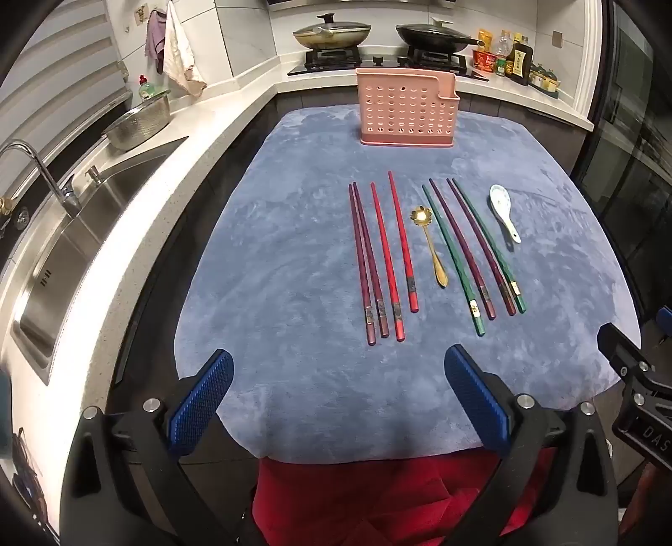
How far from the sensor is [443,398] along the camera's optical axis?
8.11 inches

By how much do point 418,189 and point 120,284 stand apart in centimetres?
43.2

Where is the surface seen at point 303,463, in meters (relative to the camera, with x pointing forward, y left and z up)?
(0.201, 0.033, -0.187)

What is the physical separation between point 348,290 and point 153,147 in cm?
64.8

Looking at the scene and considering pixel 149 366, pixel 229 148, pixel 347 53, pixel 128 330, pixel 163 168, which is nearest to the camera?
pixel 128 330

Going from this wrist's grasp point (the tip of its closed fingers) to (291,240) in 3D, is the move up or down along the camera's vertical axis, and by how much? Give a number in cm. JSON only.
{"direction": "up", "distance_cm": 7.7}

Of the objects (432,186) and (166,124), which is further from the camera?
(166,124)

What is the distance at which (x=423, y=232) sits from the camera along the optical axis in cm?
31.6

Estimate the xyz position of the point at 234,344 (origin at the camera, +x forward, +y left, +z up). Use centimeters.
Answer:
(25.7, 11.0, -7.8)

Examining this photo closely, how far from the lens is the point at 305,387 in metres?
0.23

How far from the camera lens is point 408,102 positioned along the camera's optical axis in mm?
365

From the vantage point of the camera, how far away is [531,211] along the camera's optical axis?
0.32 metres

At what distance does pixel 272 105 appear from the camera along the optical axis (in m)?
0.72

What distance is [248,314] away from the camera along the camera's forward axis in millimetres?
276

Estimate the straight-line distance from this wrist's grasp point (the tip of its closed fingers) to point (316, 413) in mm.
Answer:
128

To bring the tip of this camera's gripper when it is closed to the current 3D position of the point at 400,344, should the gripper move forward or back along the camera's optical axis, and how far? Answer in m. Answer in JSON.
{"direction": "forward", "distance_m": 0.110}

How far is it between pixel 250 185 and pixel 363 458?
428mm

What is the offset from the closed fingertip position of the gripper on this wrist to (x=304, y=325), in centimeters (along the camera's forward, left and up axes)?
(13.2, 3.3, -2.0)

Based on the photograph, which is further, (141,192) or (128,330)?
(141,192)

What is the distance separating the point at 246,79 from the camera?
71.7 cm

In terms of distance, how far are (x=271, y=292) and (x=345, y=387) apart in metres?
0.13

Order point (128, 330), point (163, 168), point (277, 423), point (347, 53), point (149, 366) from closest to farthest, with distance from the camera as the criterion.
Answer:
point (277, 423)
point (128, 330)
point (149, 366)
point (163, 168)
point (347, 53)

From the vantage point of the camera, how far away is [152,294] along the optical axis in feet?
0.96

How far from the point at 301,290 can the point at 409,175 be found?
25.6cm

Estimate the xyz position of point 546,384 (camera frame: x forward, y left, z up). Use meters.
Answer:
(0.186, -0.221, -0.119)

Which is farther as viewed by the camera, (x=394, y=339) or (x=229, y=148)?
(x=229, y=148)

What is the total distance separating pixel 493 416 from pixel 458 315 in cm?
20.3
